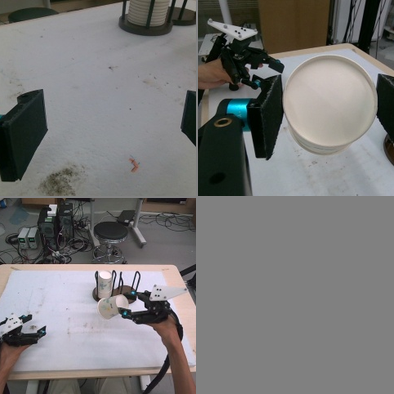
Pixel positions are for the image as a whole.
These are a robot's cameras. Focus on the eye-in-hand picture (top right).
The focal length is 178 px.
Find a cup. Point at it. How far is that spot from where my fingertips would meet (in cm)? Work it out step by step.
Where the fingertips would meet: pixel (329, 108), depth: about 11.2 cm
Cup: pixel (329, 101), depth: about 10.4 cm
Ahead = object depth - fingertip depth = 10.4 - 11.2 = -0.8 cm
Right of the fingertips: about 0.0 cm
Down from the fingertips: about -0.4 cm
Distance = sqrt(ahead^2 + right^2 + down^2) = sqrt((-0.8)^2 + 0.0^2 + (-0.4)^2) = 0.9 cm
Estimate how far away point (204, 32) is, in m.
2.467
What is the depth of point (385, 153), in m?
0.321
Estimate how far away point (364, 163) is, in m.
0.306
